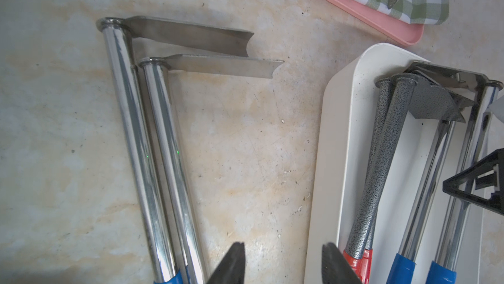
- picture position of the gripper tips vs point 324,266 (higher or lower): higher
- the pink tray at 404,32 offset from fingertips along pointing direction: 304 mm
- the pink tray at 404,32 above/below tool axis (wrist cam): up 86 mm
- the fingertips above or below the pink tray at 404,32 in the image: below
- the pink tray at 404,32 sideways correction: right 219 mm
